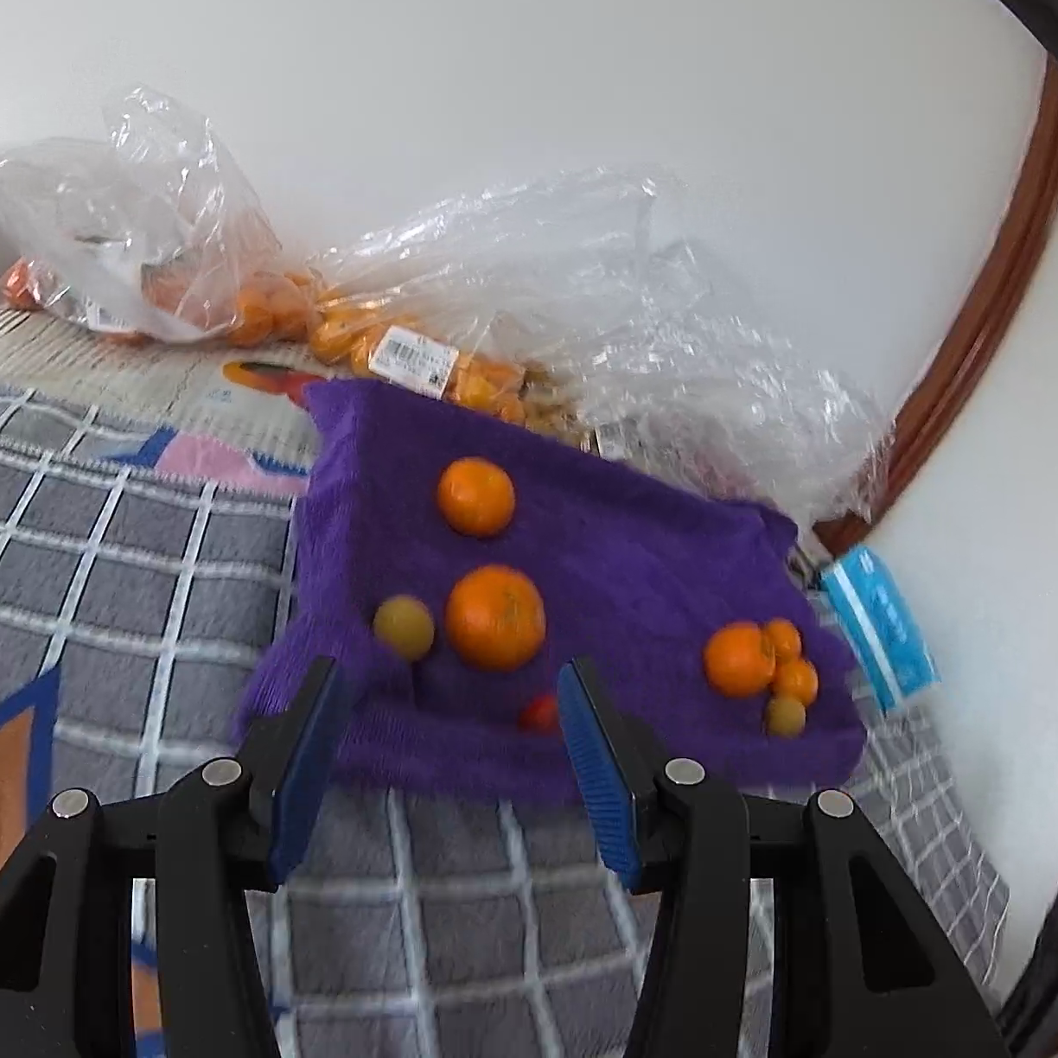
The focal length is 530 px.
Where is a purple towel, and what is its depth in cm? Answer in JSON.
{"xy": [641, 568], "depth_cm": 32.1}
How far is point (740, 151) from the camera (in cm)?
33.4
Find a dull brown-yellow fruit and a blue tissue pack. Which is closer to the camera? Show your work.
Dull brown-yellow fruit: at (401, 622), depth: about 19.0 cm
Blue tissue pack: at (882, 630), depth: about 35.3 cm
Compare the depths: 19.0 < 35.3
Answer: dull brown-yellow fruit
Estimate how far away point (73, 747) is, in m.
0.123
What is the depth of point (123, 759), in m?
0.129
